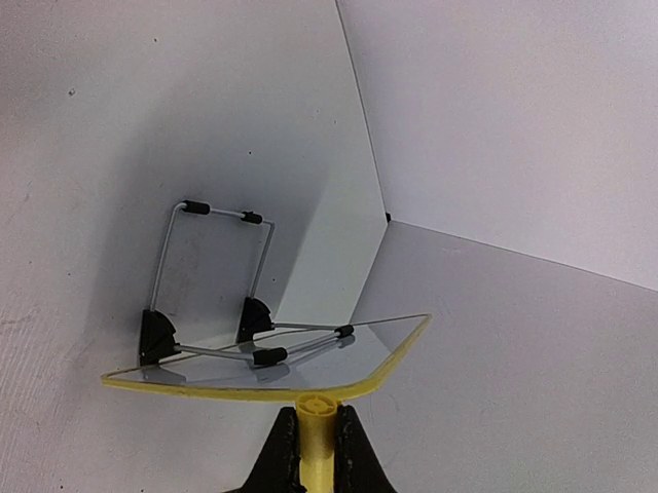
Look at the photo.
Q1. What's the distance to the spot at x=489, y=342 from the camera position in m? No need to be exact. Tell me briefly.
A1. The camera is separated from the spot at x=489, y=342 by 0.76 metres.

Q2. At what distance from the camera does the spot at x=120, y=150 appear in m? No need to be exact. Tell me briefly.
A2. The z-distance from the camera to the spot at x=120, y=150 is 0.22 metres.

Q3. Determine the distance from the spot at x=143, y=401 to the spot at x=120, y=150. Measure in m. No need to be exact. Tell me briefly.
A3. The Euclidean distance from the spot at x=143, y=401 to the spot at x=120, y=150 measures 0.24 metres.

